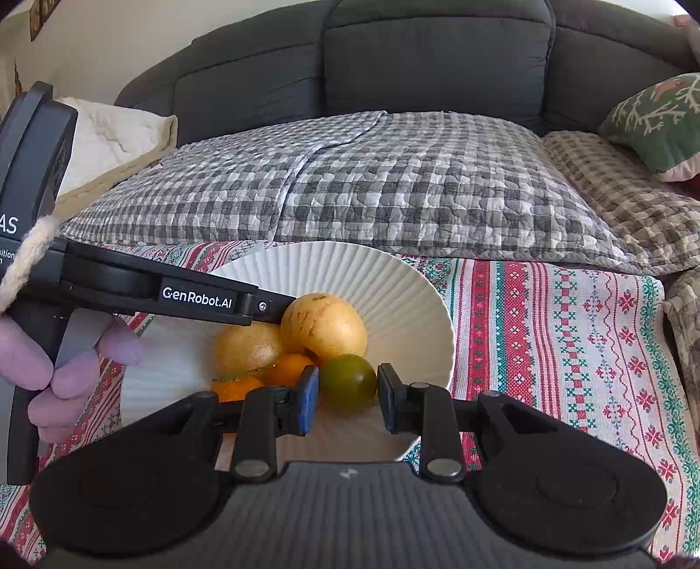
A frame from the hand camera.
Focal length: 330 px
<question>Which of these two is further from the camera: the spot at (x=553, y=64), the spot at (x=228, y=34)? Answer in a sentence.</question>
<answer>My answer is the spot at (x=228, y=34).</answer>
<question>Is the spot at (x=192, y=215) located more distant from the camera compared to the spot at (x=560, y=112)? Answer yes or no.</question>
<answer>No</answer>
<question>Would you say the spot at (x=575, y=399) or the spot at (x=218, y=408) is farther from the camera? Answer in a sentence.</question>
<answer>That's the spot at (x=575, y=399).</answer>
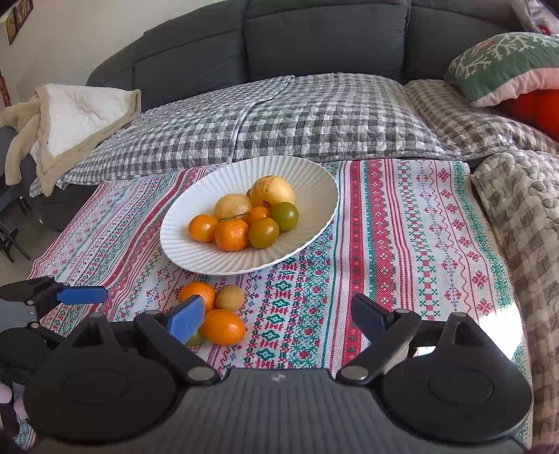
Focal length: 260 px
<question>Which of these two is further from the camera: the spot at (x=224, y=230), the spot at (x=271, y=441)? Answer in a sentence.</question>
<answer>My answer is the spot at (x=224, y=230).</answer>
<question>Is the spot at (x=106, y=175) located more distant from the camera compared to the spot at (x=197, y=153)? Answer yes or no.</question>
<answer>Yes</answer>
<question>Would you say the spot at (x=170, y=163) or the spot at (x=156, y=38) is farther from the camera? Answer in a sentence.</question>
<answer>That's the spot at (x=156, y=38).</answer>
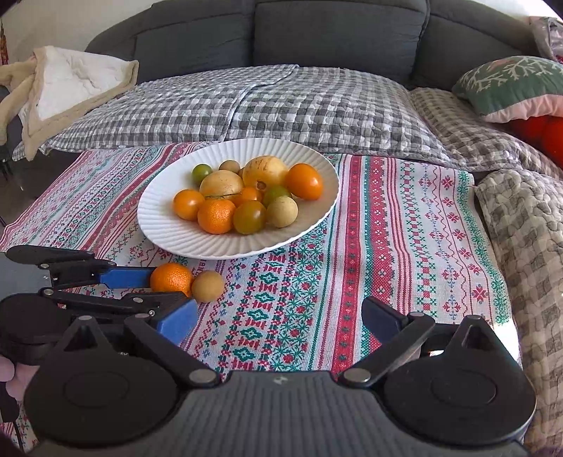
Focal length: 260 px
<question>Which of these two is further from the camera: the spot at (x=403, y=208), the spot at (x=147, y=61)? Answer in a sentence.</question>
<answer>My answer is the spot at (x=147, y=61).</answer>
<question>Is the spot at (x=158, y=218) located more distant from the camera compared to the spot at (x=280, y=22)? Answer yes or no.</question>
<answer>No</answer>
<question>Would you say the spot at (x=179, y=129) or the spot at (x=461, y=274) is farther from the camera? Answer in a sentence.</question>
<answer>That's the spot at (x=179, y=129).</answer>
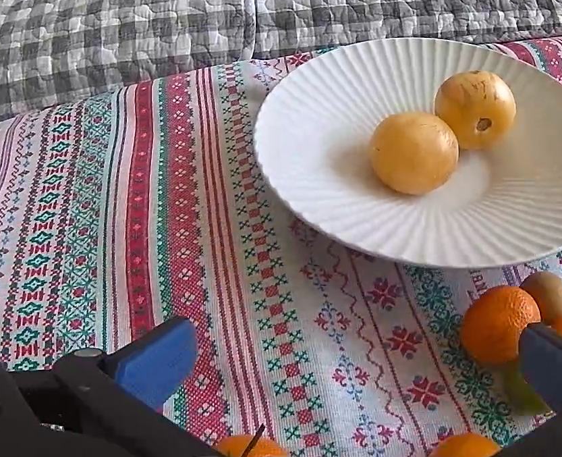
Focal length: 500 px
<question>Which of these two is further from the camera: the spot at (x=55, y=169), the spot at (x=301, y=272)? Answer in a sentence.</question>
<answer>My answer is the spot at (x=55, y=169).</answer>
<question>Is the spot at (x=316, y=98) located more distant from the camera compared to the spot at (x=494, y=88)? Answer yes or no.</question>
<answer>Yes</answer>
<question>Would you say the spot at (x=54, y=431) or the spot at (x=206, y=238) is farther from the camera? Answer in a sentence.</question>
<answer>That's the spot at (x=206, y=238).</answer>
